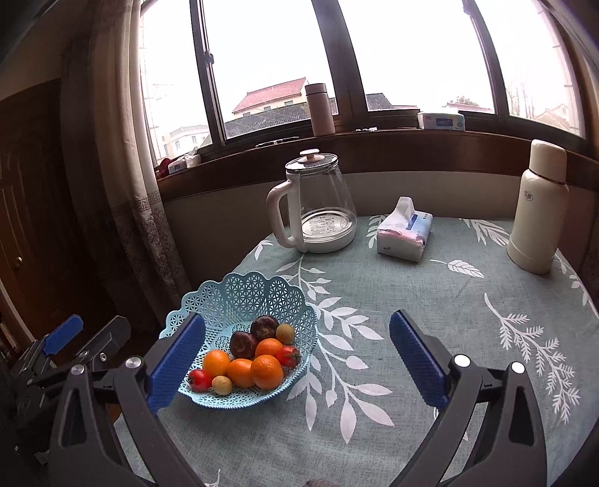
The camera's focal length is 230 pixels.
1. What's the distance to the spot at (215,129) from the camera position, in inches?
About 31.4 in
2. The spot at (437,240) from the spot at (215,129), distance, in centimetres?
About 86.0 cm
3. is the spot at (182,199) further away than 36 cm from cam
Yep
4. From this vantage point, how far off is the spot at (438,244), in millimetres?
About 420 mm
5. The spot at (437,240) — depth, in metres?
About 0.432 m
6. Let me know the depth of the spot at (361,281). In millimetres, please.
About 373 mm
